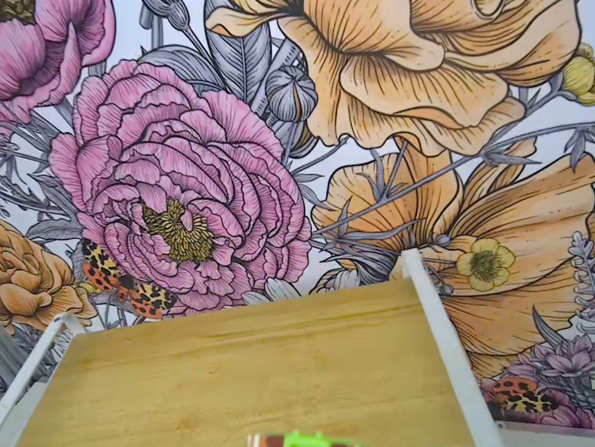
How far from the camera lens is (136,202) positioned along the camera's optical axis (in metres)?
0.541

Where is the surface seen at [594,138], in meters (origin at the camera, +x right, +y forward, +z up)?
(0.260, 0.369, 0.066)

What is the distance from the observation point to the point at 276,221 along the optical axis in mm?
499

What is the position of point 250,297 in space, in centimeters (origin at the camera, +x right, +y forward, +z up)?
(-6.7, 57.2, -10.2)

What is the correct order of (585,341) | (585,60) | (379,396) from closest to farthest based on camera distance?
(379,396), (585,60), (585,341)

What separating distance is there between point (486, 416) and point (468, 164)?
0.893 feet

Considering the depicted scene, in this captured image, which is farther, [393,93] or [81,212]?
[81,212]

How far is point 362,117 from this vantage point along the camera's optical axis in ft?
1.361

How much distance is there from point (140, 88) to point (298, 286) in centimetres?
28.2

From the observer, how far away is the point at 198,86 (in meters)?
0.444

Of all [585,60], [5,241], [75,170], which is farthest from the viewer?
[5,241]

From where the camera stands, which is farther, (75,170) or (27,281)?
(27,281)

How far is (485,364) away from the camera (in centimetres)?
52.1

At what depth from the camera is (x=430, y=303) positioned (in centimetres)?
25.7

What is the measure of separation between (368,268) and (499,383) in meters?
0.244

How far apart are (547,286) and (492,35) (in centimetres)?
25.6

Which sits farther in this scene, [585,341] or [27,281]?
[27,281]

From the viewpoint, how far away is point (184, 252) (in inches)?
22.02

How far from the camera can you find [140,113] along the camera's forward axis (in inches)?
18.82

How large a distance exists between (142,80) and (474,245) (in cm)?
39.2

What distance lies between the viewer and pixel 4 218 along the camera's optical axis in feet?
2.029

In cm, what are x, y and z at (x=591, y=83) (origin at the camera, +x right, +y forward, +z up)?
(24.2, 35.3, 10.4)

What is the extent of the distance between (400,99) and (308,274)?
0.746 ft
